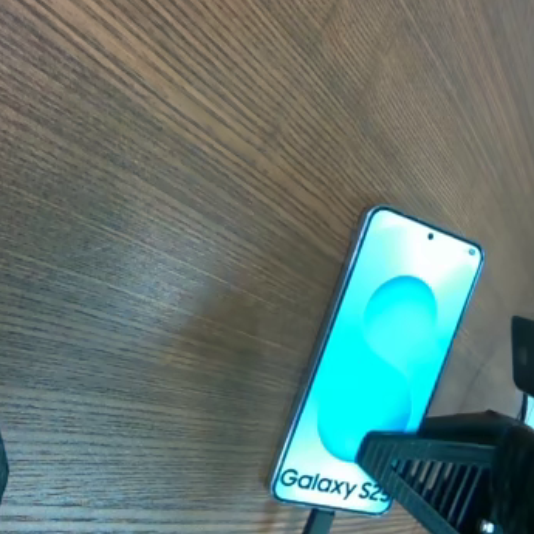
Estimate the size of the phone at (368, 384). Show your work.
True span ≈ 15.1 cm
Edge pixels: (322, 506), (429, 225)
Span in the image = √((429 - 322)² + (506 - 225)²) = 301 px
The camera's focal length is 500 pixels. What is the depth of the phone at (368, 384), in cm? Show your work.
Distance = focal length × true span / span in the image = 500 × 15.1 / 301 = 25.1 cm
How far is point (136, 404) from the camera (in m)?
0.169
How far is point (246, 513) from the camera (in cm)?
23.4
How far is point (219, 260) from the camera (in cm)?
17.7
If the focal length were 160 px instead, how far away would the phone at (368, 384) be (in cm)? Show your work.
Distance = focal length × true span / span in the image = 160 × 15.1 / 301 = 8.0 cm
